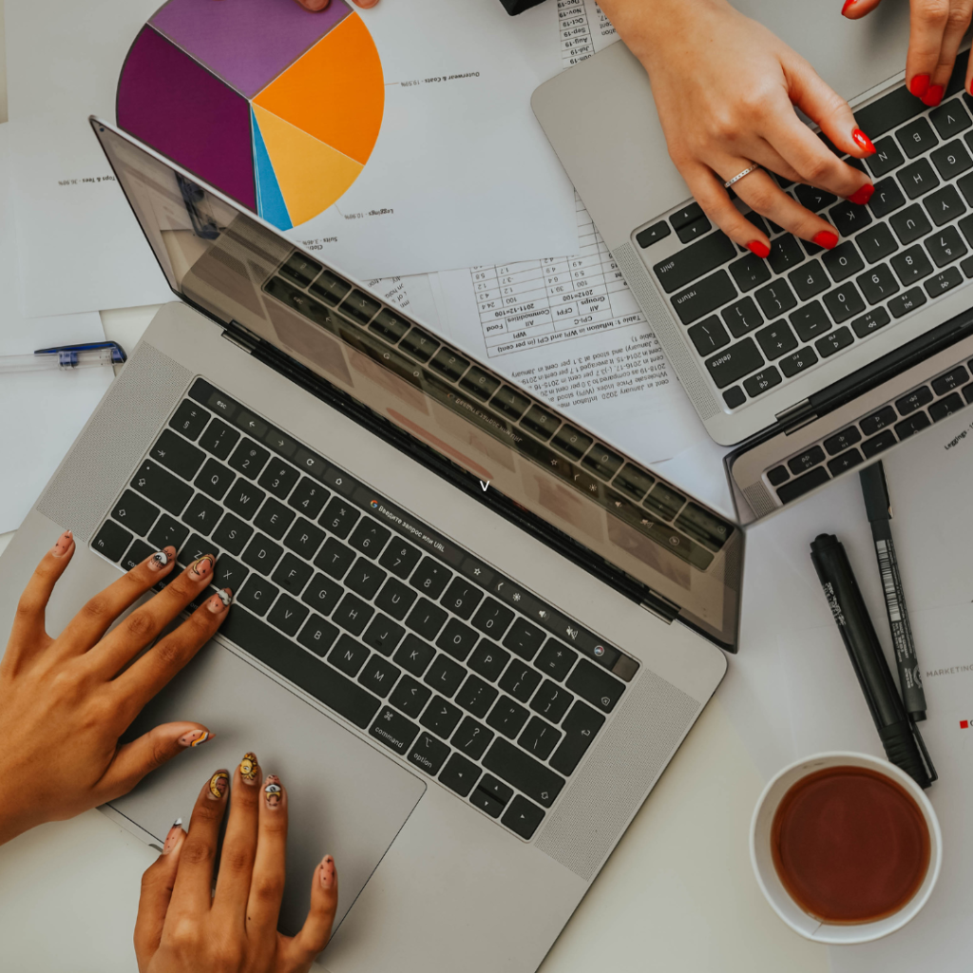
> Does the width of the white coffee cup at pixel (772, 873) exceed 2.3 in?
Yes.
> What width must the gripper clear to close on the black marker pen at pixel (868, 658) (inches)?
I'd say 0.6 in.
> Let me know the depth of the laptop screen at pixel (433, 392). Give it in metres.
I'd estimate 0.518 m.
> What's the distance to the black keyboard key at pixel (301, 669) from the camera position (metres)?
Roughly 0.544 m.
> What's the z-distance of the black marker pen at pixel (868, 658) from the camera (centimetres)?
I'd say 53.9 cm.
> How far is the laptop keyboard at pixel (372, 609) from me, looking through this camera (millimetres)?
Approximately 542 mm.
